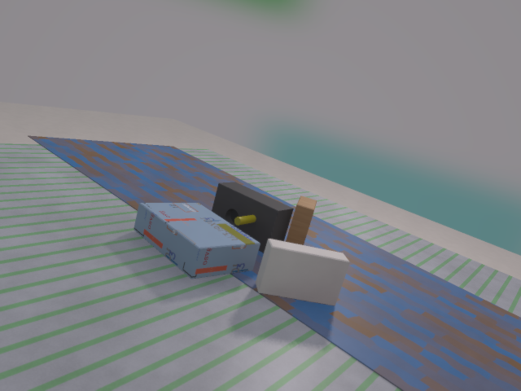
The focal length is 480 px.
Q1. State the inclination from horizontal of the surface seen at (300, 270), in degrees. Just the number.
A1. 90

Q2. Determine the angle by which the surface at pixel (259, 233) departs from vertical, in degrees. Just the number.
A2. 0

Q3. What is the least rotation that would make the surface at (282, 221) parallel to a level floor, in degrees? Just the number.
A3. 90

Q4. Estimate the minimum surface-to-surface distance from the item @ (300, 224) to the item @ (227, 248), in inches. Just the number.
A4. 2.4

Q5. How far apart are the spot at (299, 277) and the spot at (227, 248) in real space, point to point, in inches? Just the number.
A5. 2.5

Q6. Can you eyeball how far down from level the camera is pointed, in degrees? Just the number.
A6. 14

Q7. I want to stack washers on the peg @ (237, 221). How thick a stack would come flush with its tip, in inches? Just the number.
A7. 1.0

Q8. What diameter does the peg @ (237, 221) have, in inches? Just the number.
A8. 0.3

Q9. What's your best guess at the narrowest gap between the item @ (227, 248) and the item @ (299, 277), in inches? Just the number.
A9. 0.7

